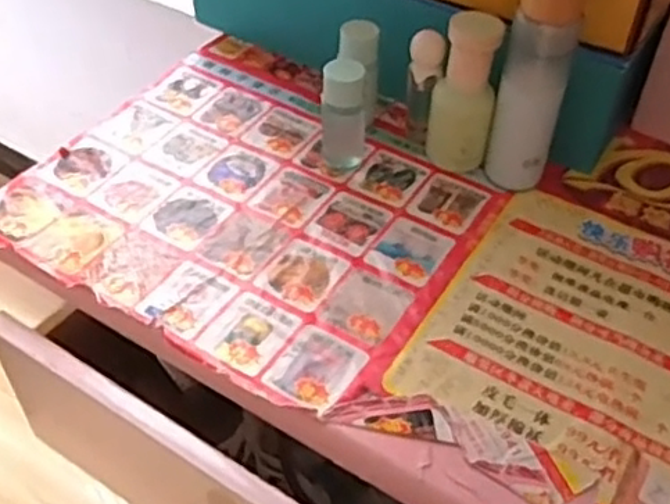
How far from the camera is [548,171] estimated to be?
573 millimetres

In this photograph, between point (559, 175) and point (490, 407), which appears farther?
point (559, 175)

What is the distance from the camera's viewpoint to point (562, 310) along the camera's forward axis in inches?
18.95

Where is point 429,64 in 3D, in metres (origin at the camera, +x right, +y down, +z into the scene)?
(0.065, -0.128, 0.546)

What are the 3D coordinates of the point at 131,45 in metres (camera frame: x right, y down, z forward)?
(-0.298, -0.303, 1.177)

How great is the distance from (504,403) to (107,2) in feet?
3.115

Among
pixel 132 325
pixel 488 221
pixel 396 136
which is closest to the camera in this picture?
pixel 132 325

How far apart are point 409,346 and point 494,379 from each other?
0.051 metres

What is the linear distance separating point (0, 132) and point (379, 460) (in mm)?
1383

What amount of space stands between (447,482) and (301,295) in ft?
0.471

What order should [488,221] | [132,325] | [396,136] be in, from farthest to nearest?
1. [396,136]
2. [488,221]
3. [132,325]

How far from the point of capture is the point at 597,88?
1.744 feet

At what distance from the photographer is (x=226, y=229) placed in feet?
1.707

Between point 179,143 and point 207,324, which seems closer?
point 207,324

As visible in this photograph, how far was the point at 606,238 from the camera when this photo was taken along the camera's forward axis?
0.525 m

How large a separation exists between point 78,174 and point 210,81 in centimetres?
13.8

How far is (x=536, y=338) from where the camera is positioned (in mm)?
466

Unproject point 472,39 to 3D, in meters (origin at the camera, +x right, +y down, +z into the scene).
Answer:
(0.087, -0.135, 0.507)

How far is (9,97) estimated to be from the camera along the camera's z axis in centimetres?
148.7

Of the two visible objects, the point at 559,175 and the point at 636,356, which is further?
the point at 559,175

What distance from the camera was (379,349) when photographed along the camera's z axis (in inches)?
17.94

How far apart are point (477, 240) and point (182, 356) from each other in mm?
202

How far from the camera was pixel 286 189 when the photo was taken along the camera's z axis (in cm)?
54.9
